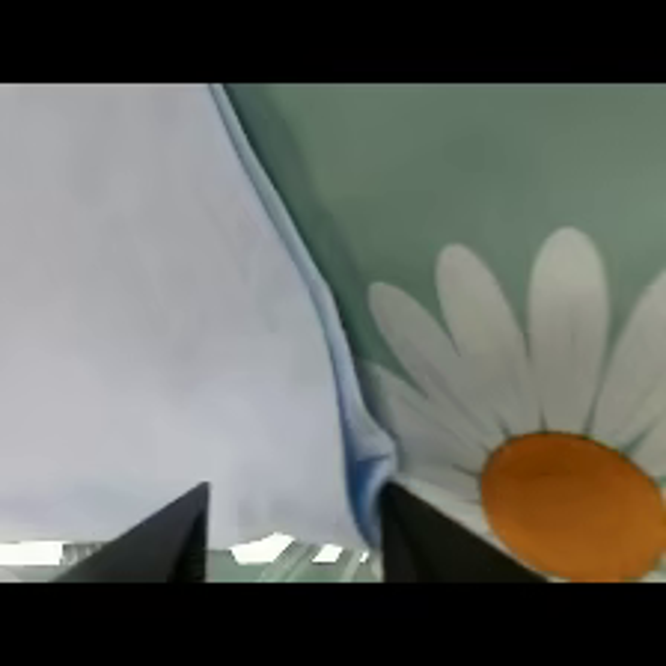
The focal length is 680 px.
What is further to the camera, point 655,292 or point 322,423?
point 322,423

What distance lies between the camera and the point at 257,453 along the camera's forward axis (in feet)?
0.60

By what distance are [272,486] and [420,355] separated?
2.46 inches

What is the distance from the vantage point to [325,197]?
143 mm

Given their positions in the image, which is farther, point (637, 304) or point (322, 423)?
point (322, 423)

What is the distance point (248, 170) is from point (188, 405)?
0.07m

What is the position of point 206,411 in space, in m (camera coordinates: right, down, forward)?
(-0.022, 0.011, 0.186)

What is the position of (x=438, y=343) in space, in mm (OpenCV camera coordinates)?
(31, -6, 142)

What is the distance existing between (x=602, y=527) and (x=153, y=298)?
0.12m

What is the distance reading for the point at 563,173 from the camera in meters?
0.12

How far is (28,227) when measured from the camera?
0.19 metres

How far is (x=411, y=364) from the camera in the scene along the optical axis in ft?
0.48

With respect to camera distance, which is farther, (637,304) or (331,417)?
(331,417)

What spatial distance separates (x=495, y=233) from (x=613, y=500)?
58 mm

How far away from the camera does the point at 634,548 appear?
5.40 inches

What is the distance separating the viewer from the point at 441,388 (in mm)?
146

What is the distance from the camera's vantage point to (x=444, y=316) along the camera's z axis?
13.9cm

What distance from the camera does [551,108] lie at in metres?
0.11

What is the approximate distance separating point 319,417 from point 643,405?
71mm

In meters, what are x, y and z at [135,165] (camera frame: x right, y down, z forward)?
(-0.038, -0.051, 0.168)

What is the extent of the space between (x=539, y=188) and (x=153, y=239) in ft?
0.32
